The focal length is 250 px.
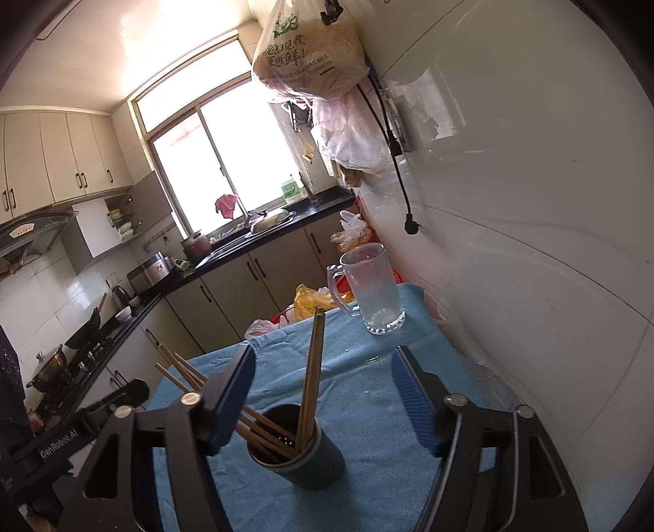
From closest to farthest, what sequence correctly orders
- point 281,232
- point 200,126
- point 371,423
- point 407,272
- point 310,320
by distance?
point 371,423
point 310,320
point 407,272
point 281,232
point 200,126

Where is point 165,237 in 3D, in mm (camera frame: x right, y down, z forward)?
(-1365, -396, 1855)

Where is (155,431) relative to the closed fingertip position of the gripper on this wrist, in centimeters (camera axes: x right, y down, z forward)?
(-5.8, 1.4, -6.9)

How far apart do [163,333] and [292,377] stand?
1.360m

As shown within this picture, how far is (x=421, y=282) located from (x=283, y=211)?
1.088 meters

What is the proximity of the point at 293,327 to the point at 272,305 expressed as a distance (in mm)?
1042

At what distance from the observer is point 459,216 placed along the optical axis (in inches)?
15.16

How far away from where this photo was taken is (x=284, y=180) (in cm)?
182.2

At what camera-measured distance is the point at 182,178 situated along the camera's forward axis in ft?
5.817

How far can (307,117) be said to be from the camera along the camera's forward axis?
4.405ft

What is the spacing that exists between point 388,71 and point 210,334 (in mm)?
1787

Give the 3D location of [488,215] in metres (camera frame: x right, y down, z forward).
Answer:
(0.240, -0.097, 0.295)

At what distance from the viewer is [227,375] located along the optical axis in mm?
88

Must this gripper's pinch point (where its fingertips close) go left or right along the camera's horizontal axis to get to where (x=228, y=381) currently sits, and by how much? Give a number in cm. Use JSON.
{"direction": "left", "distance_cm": 3.7}

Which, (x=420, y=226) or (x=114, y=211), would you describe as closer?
(x=420, y=226)

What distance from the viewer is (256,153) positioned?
174.5 centimetres

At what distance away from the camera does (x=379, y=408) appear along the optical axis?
0.310 m

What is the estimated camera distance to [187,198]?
184.5 cm

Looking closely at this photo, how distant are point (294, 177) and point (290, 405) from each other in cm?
183.0

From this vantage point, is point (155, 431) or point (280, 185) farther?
point (280, 185)

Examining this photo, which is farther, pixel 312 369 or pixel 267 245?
pixel 267 245

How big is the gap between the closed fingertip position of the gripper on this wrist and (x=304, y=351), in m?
0.374

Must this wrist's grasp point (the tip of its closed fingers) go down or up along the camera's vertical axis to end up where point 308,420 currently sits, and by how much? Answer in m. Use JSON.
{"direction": "down", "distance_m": 0.090}

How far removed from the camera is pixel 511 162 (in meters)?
0.201

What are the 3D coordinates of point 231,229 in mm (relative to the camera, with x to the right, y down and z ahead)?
(-765, -451, 1983)

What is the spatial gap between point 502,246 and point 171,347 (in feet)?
5.669

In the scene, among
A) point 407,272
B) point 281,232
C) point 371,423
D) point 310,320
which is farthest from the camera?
point 281,232
